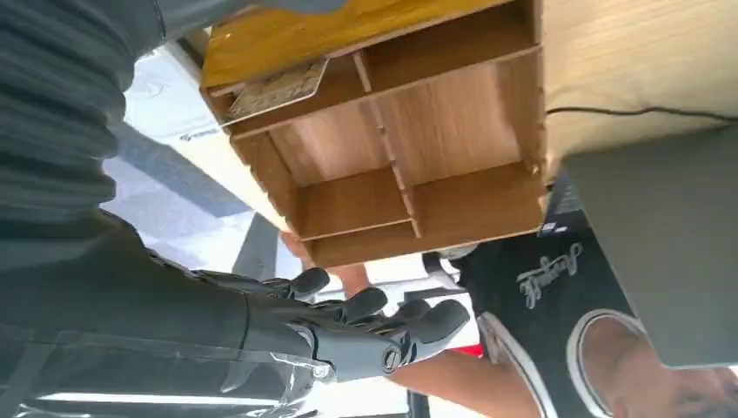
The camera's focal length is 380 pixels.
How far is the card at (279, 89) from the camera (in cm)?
21.2
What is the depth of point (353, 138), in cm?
30.4
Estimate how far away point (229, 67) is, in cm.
23.7
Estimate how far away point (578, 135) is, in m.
0.422
